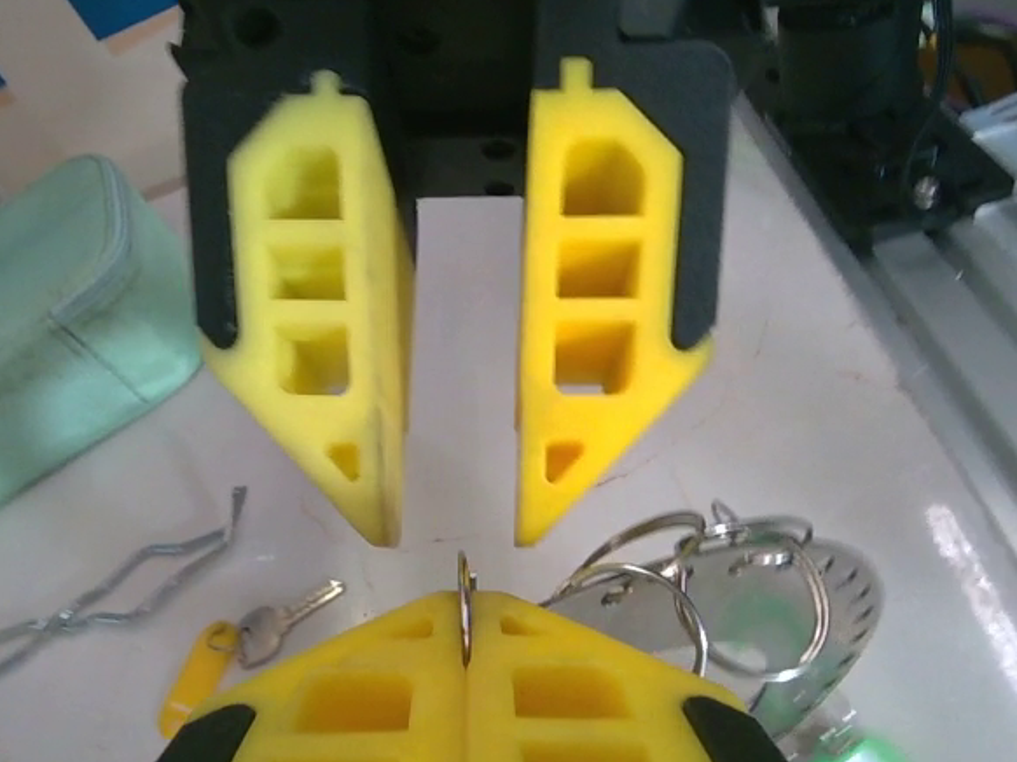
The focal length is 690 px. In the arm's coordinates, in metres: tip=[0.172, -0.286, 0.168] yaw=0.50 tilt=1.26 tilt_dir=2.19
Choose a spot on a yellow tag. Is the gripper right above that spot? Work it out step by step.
Yellow tag: at (210, 656)
Spot straight below the gripper: below the picture
Error right in the picture: about -0.176 m
Error up in the picture: about 0.082 m
Picture right, in the arm's axes = (cos(yaw), sin(yaw)) = (cos(0.50), sin(0.50)) = (0.878, 0.479)
Picture up, in the arm's axes = (-sin(yaw), cos(yaw)) = (-0.479, 0.878)
Move = error right * picture right + error up * picture up = -0.176 * (0.878, 0.479) + 0.082 * (-0.479, 0.878) = (-0.194, -0.012) m
Goal = tip + move = (0.172, -0.286) + (-0.194, -0.012) = (-0.022, -0.298) m
Length of the move = sqrt((-0.194)^2 + (-0.012)^2) = 0.194 m
Lined up (within 0.02 m)? 0.194 >= 0.02, so no
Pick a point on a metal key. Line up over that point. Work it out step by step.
Metal key: at (266, 624)
Spot straight below the gripper: below the picture
Error right in the picture: about -0.151 m
Error up in the picture: about 0.092 m
Picture right, in the arm's axes = (cos(yaw), sin(yaw)) = (cos(0.50), sin(0.50)) = (0.878, 0.479)
Picture up, in the arm's axes = (-sin(yaw), cos(yaw)) = (-0.479, 0.878)
Move = error right * picture right + error up * picture up = -0.151 * (0.878, 0.479) + 0.092 * (-0.479, 0.878) = (-0.177, 0.008) m
Goal = tip + move = (0.172, -0.286) + (-0.177, 0.008) = (-0.005, -0.278) m
Length of the move = sqrt((-0.177)^2 + 0.008^2) = 0.177 m
Lined up already (within 0.02 m)? 0.177 >= 0.02, so no
